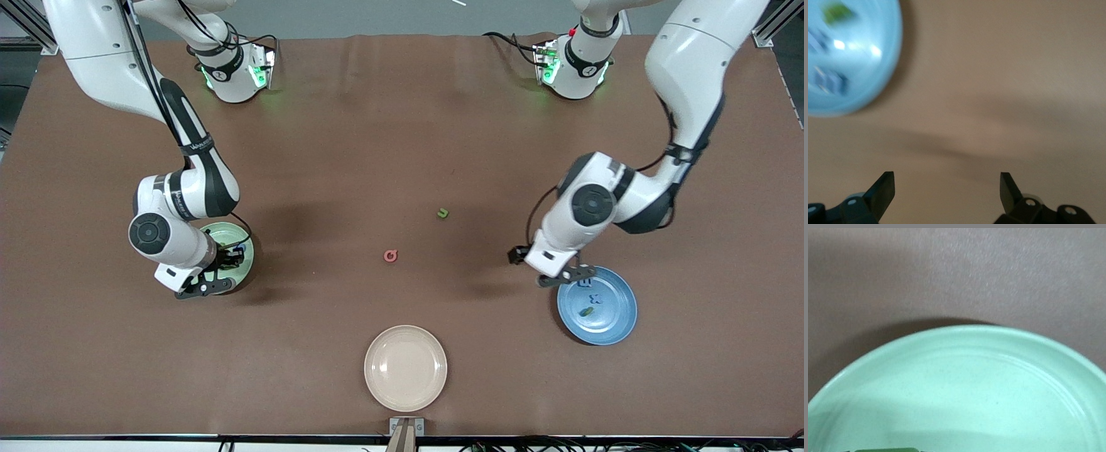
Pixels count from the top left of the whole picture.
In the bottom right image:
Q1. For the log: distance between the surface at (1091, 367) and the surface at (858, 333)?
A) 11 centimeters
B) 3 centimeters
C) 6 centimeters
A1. A) 11 centimeters

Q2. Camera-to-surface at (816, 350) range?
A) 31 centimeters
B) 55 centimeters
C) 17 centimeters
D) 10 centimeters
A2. C) 17 centimeters

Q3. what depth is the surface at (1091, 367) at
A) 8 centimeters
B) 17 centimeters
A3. B) 17 centimeters

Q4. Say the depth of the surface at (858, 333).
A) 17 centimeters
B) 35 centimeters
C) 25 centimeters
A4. A) 17 centimeters

